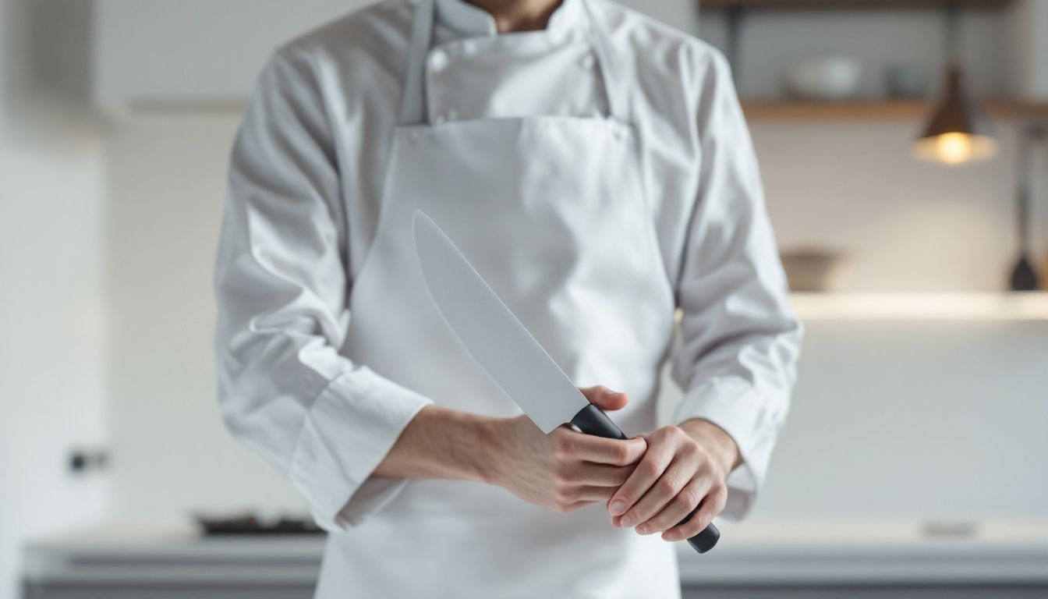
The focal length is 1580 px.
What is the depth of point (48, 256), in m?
2.726
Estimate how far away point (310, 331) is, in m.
1.532
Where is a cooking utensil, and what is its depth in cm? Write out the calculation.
Pixel: (509, 345)
Edge pixels: (412, 222), (698, 550)
Size in pixels = sqrt((698 - 412)^2 + (550 - 222)^2) = 435 px
True size ≈ 38.8 cm
Depth = focal length * true size / size in pixels = 1580 * 38.8 / 435 = 140.9 cm
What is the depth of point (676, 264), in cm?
163.3
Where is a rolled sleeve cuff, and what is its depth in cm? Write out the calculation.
Pixel: (350, 447)
Edge pixels: (320, 526), (380, 376)
Size in pixels = sqrt((380 - 320)^2 + (526 - 376)^2) = 162 px
True size ≈ 15.3 cm
Depth = focal length * true size / size in pixels = 1580 * 15.3 / 162 = 149.2 cm
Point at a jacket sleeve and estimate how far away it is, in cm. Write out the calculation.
Pixel: (299, 309)
Edge pixels: (274, 57), (332, 526)
Size in pixels = sqrt((332 - 274)^2 + (526 - 57)^2) = 473 px
True size ≈ 46.0 cm
Depth = focal length * true size / size in pixels = 1580 * 46.0 / 473 = 153.7 cm
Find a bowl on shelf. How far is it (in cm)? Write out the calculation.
Pixel: (824, 79)
Edge pixels: (783, 83), (862, 73)
Size in pixels = sqrt((862 - 783)^2 + (83 - 73)^2) = 80 px
True size ≈ 14.2 cm
Depth = focal length * true size / size in pixels = 1580 * 14.2 / 80 = 280.4 cm
